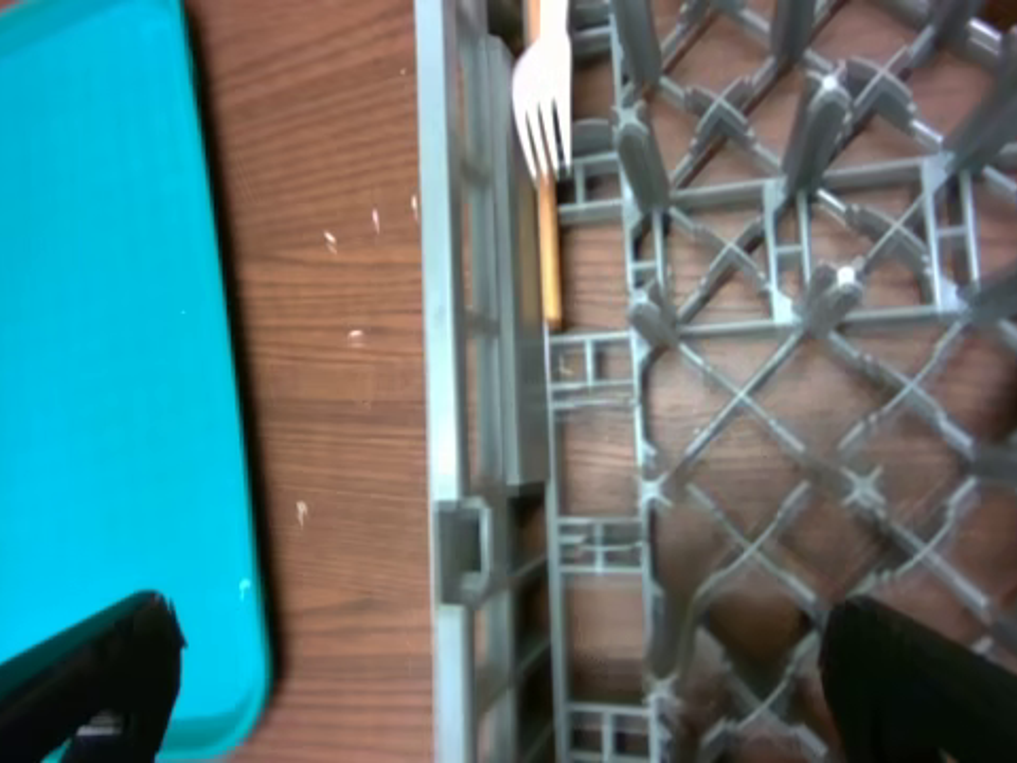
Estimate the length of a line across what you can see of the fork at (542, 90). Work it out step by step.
Actual size ≈ 2.1 cm
Endpoints: (513, 90), (571, 90)
Size in the image = 571 − 513 = 58 px
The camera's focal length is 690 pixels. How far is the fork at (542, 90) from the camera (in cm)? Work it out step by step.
Distance = focal length × actual size ÷ size in the image = 690 × 2.1 ÷ 58 = 25.0 cm
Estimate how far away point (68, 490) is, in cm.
36.8
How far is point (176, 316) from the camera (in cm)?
35.2
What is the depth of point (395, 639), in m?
0.306
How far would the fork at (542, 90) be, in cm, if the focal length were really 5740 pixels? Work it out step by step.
Distance = focal length × actual size ÷ size in the image = 5740 × 2.1 ÷ 58 = 207.8 cm
